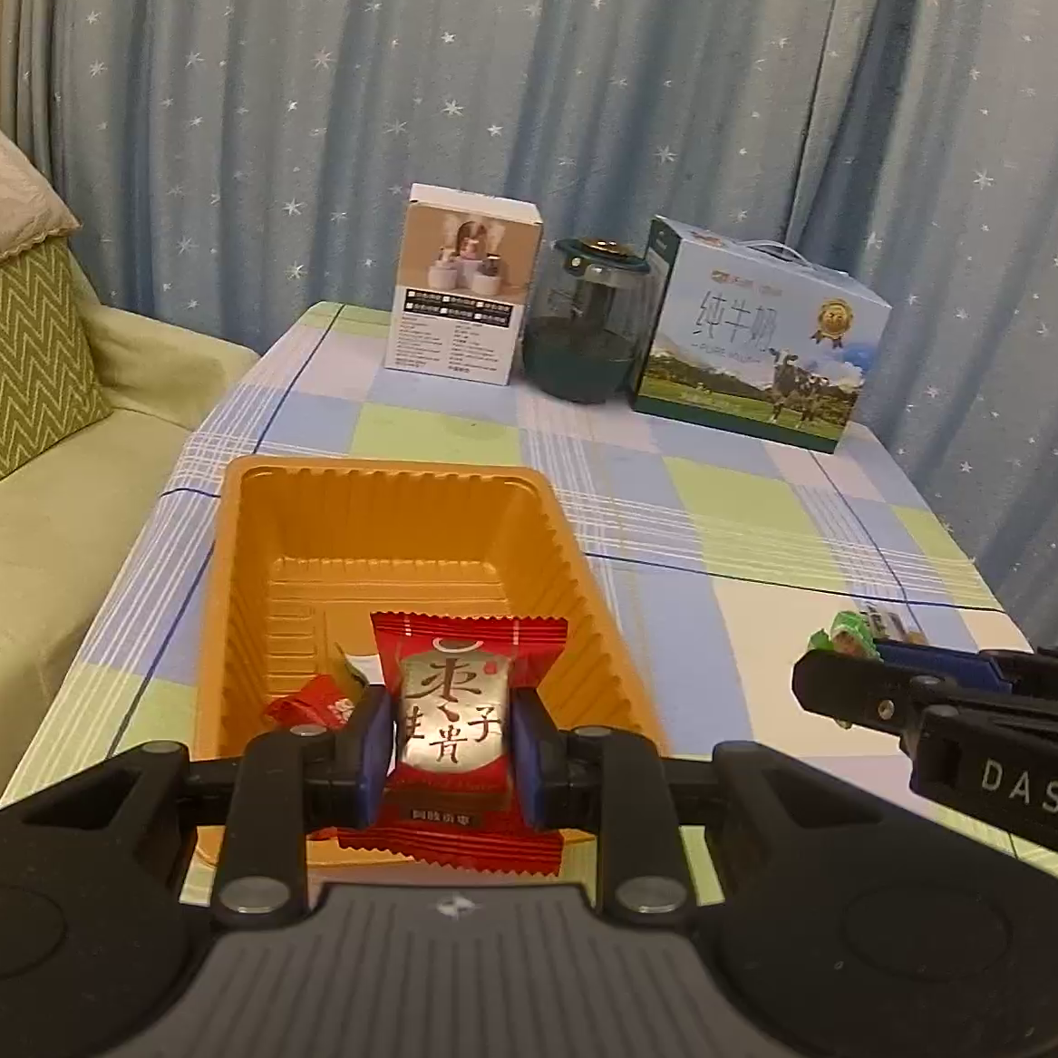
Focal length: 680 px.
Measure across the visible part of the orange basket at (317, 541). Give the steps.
True span ≈ 21.4 cm
Opposite edges: (206, 608), (601, 596)
Apparent span = sqrt((601 - 206)^2 + (608 - 596)^2) = 395 px
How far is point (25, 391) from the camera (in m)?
0.958
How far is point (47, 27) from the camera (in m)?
0.888
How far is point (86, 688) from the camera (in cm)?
33.7
